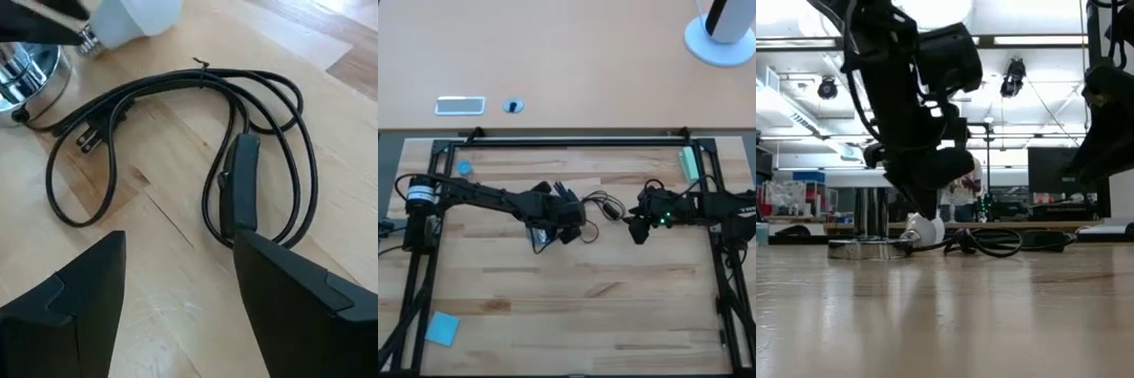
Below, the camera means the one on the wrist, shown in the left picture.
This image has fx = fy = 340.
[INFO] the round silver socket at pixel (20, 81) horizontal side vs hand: Left
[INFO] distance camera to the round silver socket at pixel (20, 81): 11 inches
